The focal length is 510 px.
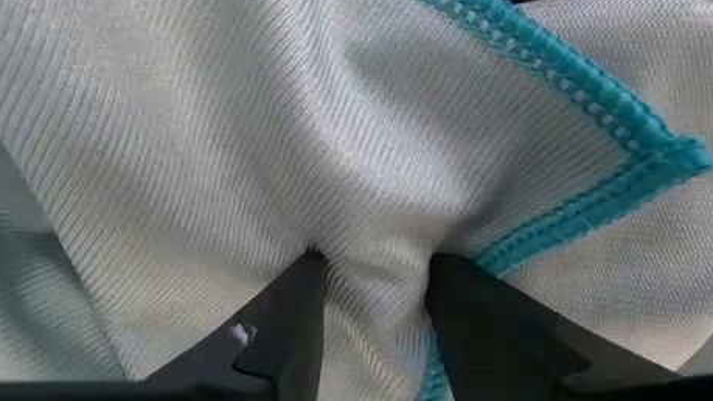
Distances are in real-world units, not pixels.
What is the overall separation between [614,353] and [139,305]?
9.1 cm

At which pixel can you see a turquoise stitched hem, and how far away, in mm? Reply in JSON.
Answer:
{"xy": [532, 64], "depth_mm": 92}

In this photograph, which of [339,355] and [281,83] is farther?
[339,355]

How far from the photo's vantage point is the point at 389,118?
9.8cm

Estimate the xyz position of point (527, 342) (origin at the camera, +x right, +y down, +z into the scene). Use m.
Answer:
(0.023, 0.019, 0.068)

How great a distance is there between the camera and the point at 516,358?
0.225ft

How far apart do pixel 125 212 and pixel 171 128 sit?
0.064ft

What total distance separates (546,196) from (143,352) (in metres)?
0.093

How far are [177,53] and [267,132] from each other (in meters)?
0.022

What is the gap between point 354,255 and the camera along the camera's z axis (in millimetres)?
101

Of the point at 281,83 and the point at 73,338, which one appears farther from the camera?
the point at 73,338

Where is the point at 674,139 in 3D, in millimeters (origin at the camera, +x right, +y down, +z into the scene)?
(56, -11, 90)

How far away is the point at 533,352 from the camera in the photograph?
66mm

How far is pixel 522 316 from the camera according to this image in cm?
7.5

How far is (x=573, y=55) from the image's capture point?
8.9 centimetres

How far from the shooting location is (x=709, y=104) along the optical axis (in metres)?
0.095

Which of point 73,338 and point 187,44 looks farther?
point 73,338

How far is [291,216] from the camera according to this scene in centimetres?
10.2
